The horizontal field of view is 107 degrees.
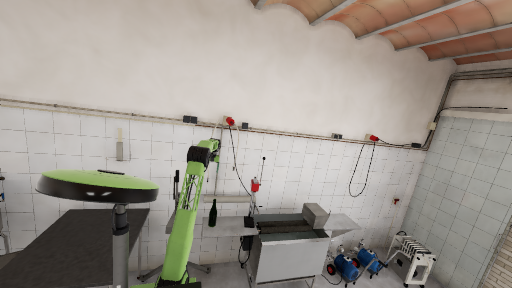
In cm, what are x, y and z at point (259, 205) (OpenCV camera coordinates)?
(4.8, 83.5, 261.2)

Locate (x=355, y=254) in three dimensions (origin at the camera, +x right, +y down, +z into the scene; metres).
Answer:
(1.608, 1.786, 3.109)

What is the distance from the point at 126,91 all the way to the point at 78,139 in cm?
66.1

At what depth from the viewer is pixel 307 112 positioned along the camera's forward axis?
8.092ft

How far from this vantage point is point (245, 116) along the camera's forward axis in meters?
2.27

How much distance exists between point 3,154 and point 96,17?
151.0cm

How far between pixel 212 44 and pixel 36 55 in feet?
4.93

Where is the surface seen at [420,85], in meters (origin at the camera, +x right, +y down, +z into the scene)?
(2.434, -0.866, 2.847)

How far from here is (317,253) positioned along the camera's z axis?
2.23m

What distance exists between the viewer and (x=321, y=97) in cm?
246.7

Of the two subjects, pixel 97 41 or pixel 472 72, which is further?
pixel 472 72

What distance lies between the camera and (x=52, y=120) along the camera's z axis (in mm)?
1792

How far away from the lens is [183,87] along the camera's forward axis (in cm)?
201.8

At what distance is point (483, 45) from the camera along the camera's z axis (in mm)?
2190

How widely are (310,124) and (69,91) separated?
255.7cm

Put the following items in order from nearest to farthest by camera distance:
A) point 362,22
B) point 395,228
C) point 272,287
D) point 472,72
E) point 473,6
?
point 473,6, point 362,22, point 272,287, point 472,72, point 395,228

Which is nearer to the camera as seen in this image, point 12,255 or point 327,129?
point 12,255

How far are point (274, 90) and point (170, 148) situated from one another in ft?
4.46

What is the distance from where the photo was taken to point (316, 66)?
2348 millimetres

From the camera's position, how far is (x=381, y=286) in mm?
2690

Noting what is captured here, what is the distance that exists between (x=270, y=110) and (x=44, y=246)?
2354 millimetres

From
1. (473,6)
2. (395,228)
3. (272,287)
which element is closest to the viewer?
(473,6)
